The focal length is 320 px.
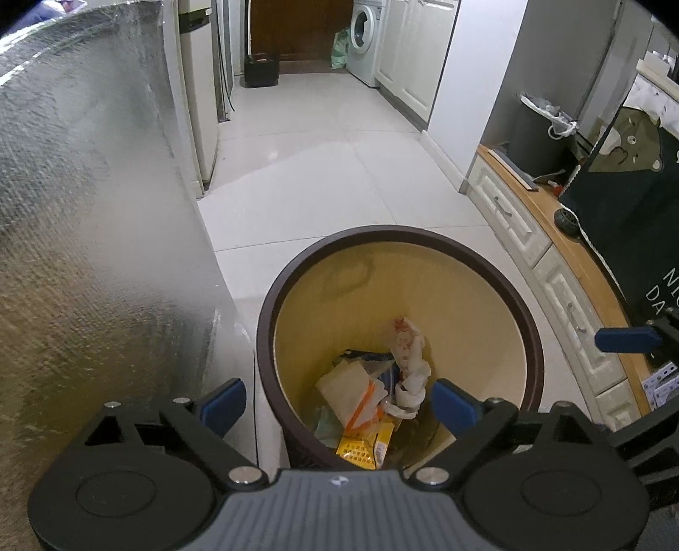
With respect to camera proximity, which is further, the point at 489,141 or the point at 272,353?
the point at 489,141

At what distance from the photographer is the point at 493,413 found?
8.5cm

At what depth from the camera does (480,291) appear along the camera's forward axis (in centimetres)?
31.1

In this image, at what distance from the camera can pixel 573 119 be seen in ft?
2.628

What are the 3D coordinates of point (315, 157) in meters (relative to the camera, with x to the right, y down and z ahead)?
(-0.104, -0.674, 1.289)

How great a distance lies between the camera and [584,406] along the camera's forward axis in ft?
2.471

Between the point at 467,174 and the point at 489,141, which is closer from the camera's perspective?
the point at 489,141

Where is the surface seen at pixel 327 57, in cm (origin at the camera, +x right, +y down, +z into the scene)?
(-10.1, -235.4, 227.0)

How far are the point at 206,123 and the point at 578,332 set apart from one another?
4.939 feet

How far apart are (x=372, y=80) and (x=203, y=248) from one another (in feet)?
7.297

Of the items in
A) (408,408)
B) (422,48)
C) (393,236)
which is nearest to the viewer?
(393,236)

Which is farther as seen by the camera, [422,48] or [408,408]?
[422,48]

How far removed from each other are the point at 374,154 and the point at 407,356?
4.057 ft

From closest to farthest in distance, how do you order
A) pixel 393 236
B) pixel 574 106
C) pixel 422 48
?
pixel 393 236
pixel 574 106
pixel 422 48

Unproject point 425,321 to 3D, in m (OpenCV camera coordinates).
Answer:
(0.111, 0.015, 0.394)

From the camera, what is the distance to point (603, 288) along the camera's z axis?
0.700m

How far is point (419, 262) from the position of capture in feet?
1.111

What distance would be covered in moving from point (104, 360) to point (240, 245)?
85.4 centimetres

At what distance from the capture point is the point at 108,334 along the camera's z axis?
0.171m

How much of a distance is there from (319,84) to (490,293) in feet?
7.681

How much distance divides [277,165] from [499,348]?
1.221 m

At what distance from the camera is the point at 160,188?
268mm

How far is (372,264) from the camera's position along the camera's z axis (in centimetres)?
34.3
